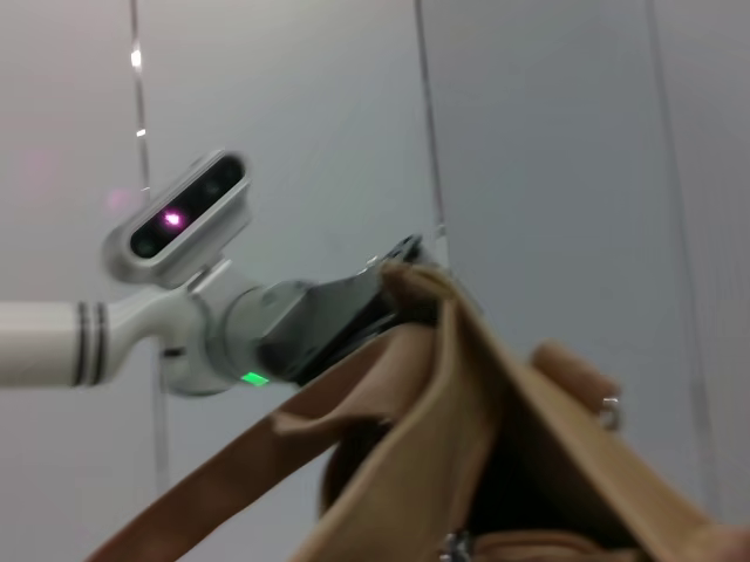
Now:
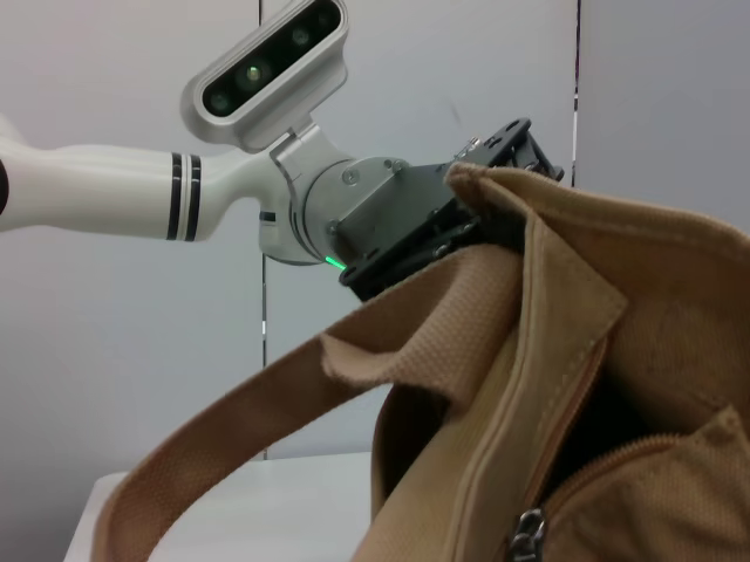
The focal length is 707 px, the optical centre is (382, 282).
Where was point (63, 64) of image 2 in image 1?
out of view
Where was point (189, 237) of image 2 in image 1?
[94, 380]
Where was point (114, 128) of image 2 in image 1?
out of view
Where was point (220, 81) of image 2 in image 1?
[144, 228]
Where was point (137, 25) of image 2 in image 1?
[5, 192]
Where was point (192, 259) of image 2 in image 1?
[70, 417]
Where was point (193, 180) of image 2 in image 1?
[99, 326]
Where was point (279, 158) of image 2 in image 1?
[196, 291]
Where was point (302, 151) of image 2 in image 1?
[217, 283]
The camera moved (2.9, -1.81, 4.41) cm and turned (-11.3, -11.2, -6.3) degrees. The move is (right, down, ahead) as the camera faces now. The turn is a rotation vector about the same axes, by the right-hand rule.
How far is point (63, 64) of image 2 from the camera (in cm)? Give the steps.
In image 1: out of view, so can't triangulate
Depth by eye: about 78.5 cm
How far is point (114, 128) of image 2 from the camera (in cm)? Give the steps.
In image 1: out of view, so can't triangulate
Depth by eye: about 80.5 cm
